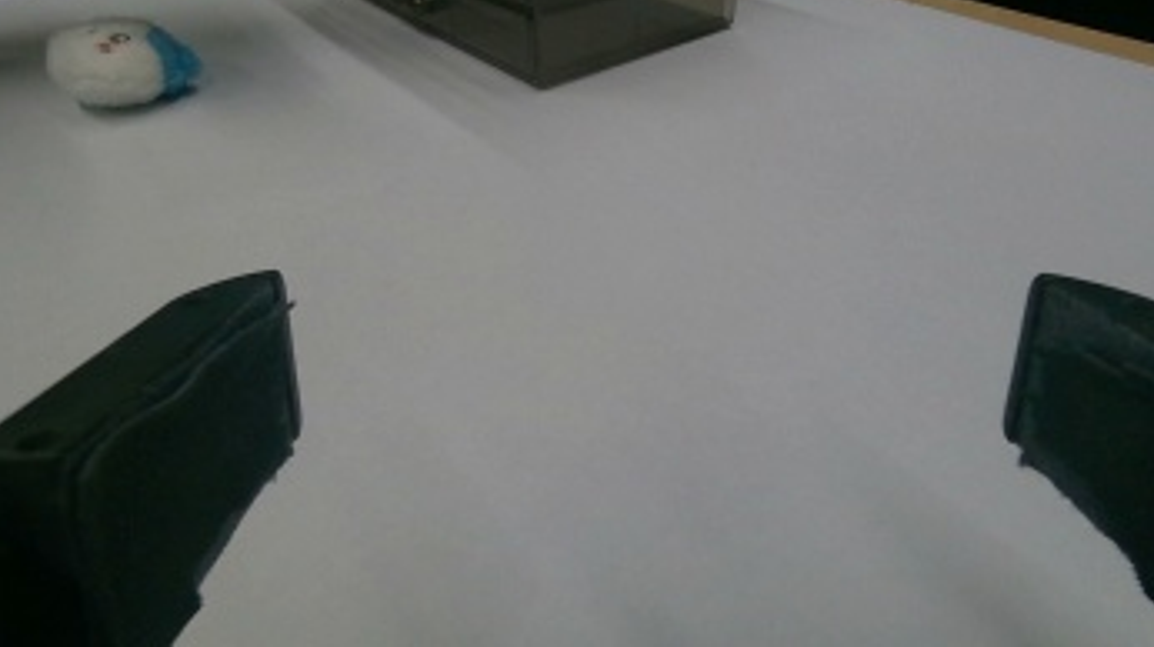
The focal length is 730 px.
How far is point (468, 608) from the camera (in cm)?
13.8
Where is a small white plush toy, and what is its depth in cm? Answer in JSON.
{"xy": [118, 61], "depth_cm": 31.8}
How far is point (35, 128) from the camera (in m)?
0.323
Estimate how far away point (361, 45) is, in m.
0.399
